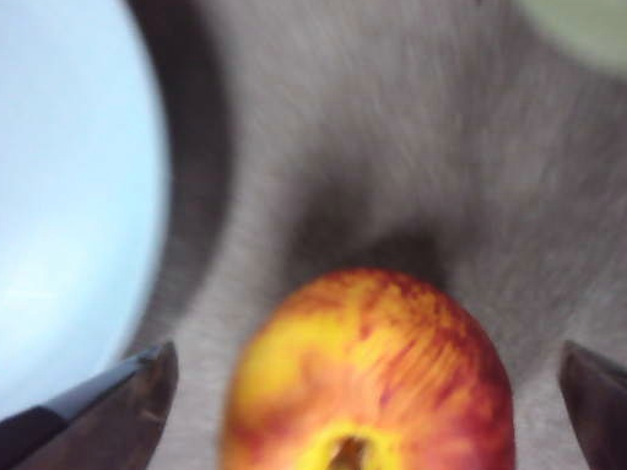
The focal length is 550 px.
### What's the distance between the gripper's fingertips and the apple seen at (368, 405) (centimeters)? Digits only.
2.5

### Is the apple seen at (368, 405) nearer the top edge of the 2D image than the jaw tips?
no

